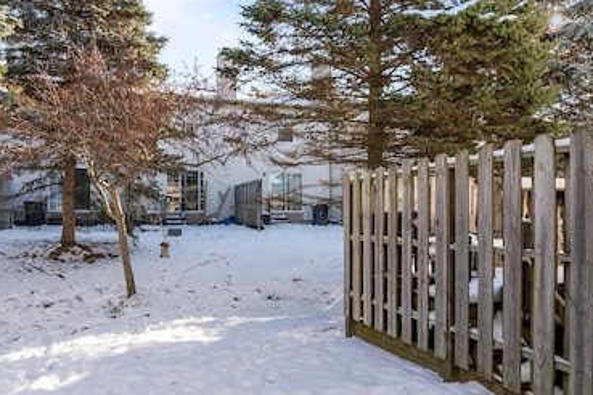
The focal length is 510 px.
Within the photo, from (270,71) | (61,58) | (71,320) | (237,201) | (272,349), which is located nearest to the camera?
(272,349)

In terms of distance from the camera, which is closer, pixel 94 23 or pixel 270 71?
pixel 270 71

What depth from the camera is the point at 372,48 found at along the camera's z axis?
783 centimetres

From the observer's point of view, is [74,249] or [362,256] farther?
[74,249]

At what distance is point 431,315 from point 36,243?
11403mm

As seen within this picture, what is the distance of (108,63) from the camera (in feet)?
37.7

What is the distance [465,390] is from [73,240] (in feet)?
34.9

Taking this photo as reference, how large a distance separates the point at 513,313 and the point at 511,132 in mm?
5458

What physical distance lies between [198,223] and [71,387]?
16.4 m

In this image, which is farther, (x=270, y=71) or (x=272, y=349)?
(x=270, y=71)

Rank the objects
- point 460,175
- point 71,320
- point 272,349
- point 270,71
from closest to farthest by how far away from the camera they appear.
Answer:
point 460,175 < point 272,349 < point 71,320 < point 270,71

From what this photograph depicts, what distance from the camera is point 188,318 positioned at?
690cm

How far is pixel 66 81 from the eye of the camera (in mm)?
11085

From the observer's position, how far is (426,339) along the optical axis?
4147mm

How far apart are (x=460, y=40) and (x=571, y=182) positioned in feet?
16.7

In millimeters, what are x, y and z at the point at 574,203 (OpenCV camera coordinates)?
(1535, 36, 2899)

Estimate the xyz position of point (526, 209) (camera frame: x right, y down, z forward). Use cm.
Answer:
(220, 12, 501)

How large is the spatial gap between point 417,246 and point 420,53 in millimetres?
5029

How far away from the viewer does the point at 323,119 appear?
8.66 meters

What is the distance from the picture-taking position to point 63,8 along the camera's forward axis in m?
11.7

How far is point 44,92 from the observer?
9.76m

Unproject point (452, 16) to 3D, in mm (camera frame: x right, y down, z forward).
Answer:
(2148, -2486, 7332)

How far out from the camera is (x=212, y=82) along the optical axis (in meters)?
11.7
